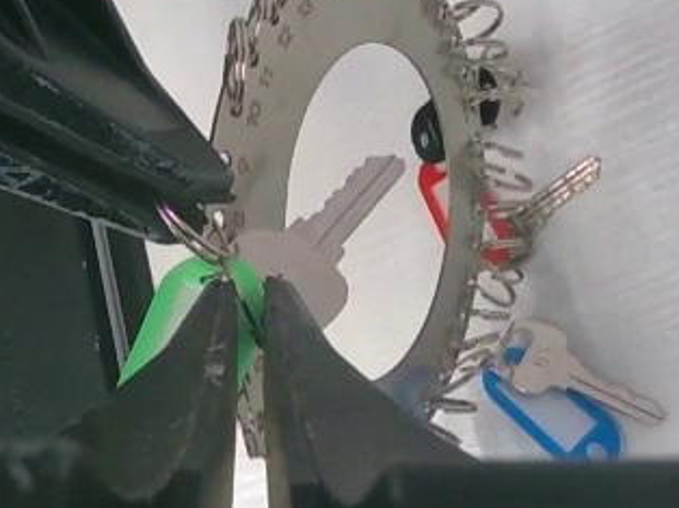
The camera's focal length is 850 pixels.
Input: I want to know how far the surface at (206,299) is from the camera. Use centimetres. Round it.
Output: 13 centimetres
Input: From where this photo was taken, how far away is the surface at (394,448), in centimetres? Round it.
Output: 8 centimetres
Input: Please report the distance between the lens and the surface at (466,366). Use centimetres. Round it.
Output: 30 centimetres
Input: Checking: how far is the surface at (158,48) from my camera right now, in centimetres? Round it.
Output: 39 centimetres
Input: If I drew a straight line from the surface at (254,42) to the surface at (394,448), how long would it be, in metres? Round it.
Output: 0.10 metres
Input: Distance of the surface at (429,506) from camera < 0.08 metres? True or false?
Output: true
